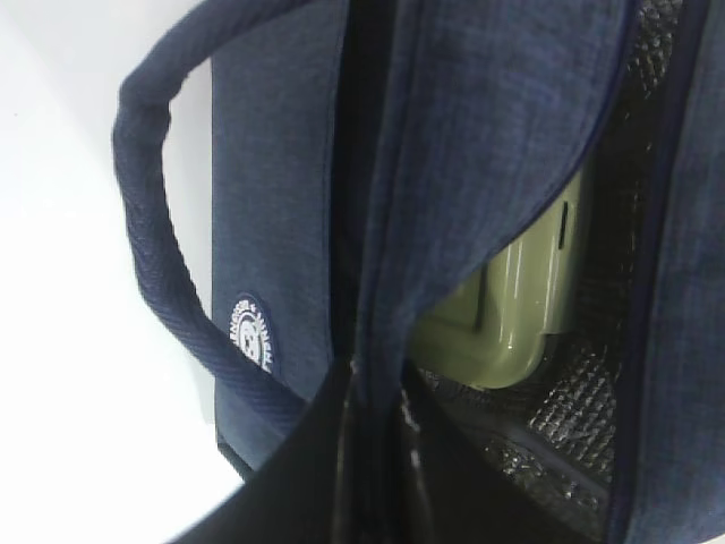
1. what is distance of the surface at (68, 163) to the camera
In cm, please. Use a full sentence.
The distance from the camera to the surface at (68, 163) comes out to 23.3 cm.
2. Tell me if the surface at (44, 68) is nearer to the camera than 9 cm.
No.
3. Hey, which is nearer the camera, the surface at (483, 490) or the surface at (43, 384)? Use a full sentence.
The surface at (483, 490) and the surface at (43, 384) differ in depth, and the closer of them is the surface at (483, 490).
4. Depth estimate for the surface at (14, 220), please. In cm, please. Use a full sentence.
The scene depth at the surface at (14, 220) is 22.9 cm.
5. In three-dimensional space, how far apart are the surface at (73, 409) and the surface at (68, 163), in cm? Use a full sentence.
The distance from the surface at (73, 409) to the surface at (68, 163) is 10.9 cm.
